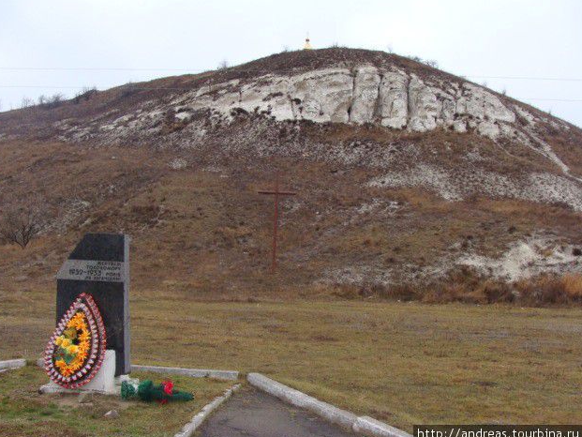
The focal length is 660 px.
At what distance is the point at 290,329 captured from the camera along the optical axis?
19009 millimetres

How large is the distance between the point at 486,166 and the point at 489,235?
39.1ft

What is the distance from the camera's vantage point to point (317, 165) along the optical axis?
147 ft

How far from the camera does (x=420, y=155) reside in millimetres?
45032

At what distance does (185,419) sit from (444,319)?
15443mm

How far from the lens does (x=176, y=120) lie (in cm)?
5281

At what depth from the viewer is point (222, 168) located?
146 ft

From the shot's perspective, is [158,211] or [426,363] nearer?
[426,363]

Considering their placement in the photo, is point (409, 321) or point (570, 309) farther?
point (570, 309)

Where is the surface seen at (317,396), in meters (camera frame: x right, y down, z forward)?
(0.37, 2.53, 9.42)

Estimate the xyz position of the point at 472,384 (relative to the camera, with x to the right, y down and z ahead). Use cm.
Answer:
(299, 272, 1091)

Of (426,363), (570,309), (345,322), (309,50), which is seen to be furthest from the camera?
(309,50)

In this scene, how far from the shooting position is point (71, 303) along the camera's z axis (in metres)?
10.0

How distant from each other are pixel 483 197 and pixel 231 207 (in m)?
15.2

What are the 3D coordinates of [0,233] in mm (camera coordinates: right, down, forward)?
(-18284, 973, 41537)

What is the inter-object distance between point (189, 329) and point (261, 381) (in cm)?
803

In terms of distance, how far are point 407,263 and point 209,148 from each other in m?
21.4

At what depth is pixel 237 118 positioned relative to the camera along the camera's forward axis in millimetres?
50990

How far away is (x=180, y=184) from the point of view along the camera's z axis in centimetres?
4180

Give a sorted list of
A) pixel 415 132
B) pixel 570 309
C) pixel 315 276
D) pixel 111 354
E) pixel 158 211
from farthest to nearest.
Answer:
pixel 415 132 > pixel 158 211 > pixel 315 276 > pixel 570 309 > pixel 111 354

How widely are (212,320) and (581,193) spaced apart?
29648 mm

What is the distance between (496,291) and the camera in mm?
28569
